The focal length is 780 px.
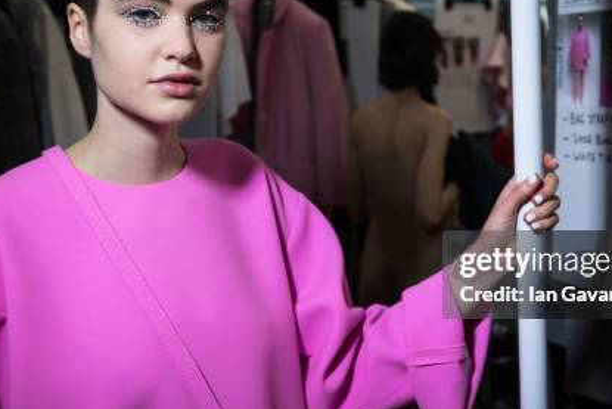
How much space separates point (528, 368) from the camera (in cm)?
87

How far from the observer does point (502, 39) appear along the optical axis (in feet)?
11.9

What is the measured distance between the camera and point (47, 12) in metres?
1.99

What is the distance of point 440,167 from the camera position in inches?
88.8

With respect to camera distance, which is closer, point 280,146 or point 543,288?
point 543,288

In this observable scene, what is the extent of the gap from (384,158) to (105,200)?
158cm

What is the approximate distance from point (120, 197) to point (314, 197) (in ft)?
5.27

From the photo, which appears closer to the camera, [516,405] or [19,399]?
[19,399]

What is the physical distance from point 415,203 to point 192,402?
59.9 inches

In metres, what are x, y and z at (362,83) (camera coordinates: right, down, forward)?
(0.22, -0.48, 3.04)

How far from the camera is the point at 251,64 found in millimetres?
2450

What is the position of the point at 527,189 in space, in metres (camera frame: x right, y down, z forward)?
(0.24, -0.02, 0.83)

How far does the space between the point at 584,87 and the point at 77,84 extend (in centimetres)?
127

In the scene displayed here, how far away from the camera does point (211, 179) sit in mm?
980

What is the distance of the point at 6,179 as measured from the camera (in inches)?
35.3

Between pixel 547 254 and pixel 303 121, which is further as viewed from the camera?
pixel 303 121

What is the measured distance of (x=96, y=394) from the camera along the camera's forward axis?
0.85m

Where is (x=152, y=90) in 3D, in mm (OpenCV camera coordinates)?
(-161, -120, 831)

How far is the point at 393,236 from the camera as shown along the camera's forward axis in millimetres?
2401

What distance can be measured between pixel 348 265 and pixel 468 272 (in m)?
1.83

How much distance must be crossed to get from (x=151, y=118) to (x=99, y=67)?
0.28 feet

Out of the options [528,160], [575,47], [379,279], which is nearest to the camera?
[528,160]

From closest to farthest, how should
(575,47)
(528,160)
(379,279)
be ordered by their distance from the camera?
(528,160), (575,47), (379,279)
